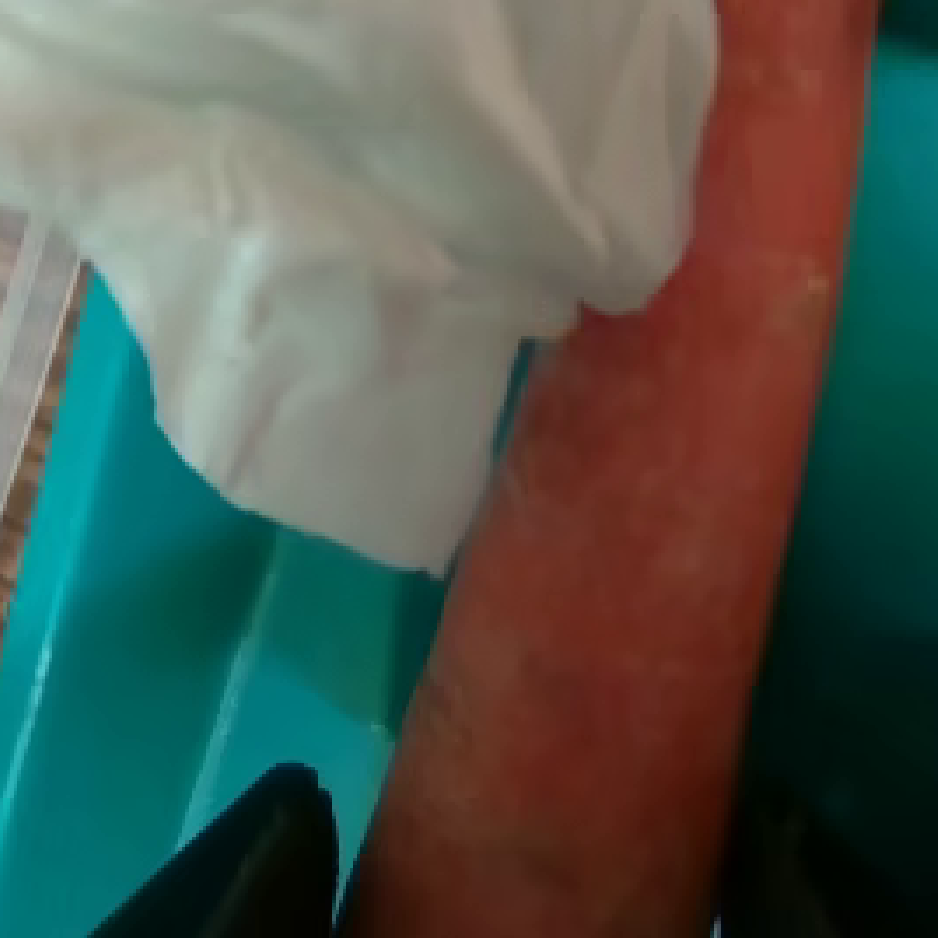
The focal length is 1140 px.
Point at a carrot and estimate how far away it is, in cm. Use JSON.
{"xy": [533, 894], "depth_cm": 7.8}
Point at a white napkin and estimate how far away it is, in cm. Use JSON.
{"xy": [285, 33], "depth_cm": 5.2}
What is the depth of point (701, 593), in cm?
7.7
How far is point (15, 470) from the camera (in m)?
0.109
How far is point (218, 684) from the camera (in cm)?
10.9
